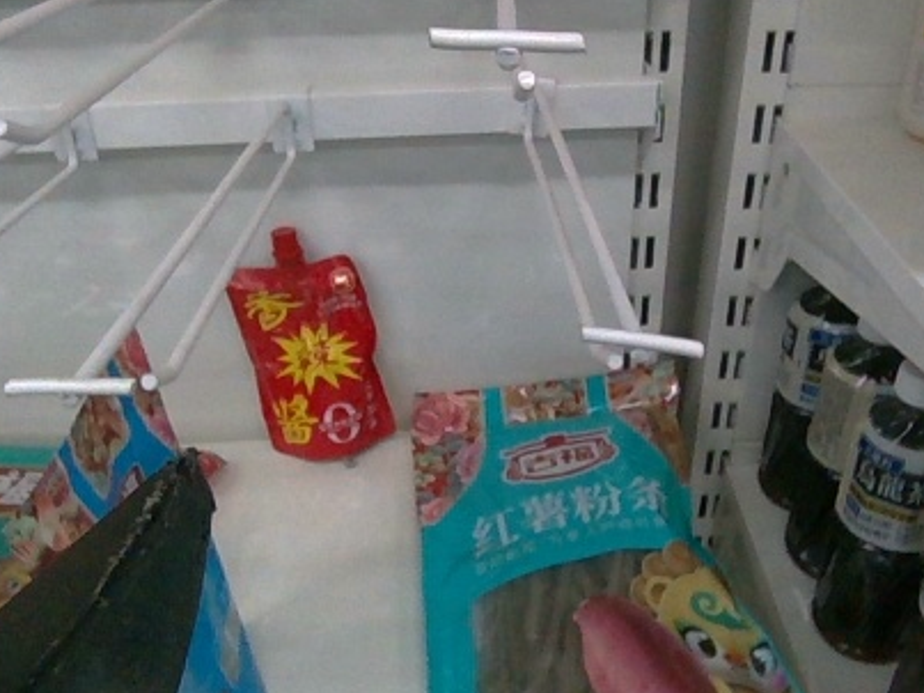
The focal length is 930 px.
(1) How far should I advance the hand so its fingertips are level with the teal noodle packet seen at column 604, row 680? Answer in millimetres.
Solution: Approximately 223 mm.
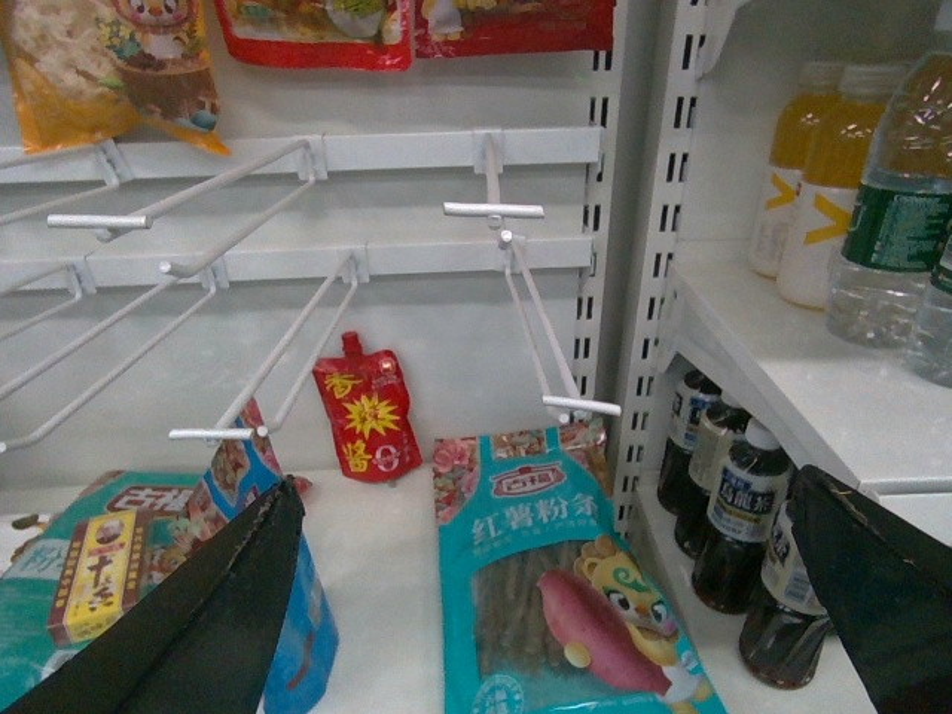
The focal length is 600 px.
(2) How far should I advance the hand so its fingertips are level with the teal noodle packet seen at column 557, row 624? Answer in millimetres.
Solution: Approximately 225 mm.
